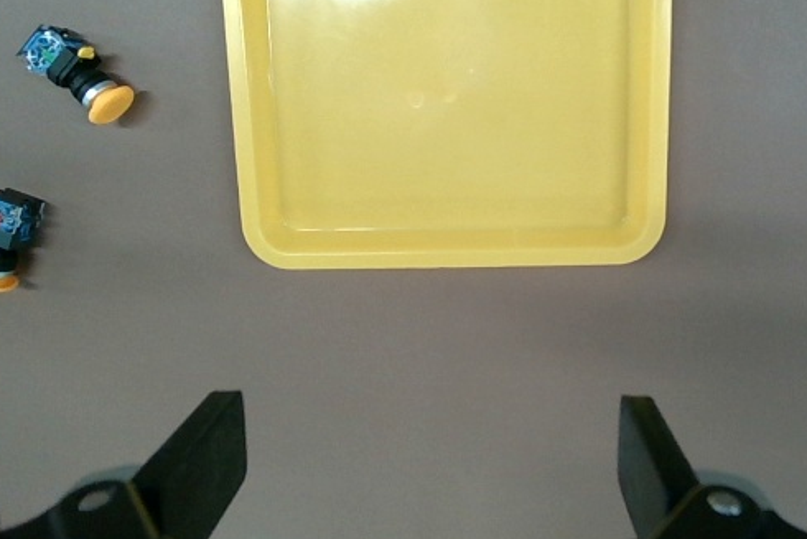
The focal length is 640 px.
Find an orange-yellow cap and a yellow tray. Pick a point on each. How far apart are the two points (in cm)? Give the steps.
Orange-yellow cap: at (111, 101), depth ≈ 48.9 cm
Yellow tray: at (452, 79), depth ≈ 50.8 cm
Gap in the image plane ≈ 26.4 cm
Depth gap = 50.8 − 48.9 = 1.9 cm
Total distance = √(gap in the image plane² + depth gap²) = √(26.4² + 1.9²) = 26.5 cm
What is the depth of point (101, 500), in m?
0.105
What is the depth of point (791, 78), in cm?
50.3
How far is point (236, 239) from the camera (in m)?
0.535
